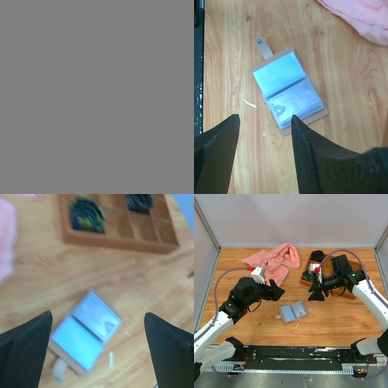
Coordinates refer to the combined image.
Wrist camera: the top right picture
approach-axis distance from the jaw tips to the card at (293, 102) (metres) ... 0.131
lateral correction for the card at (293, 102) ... right
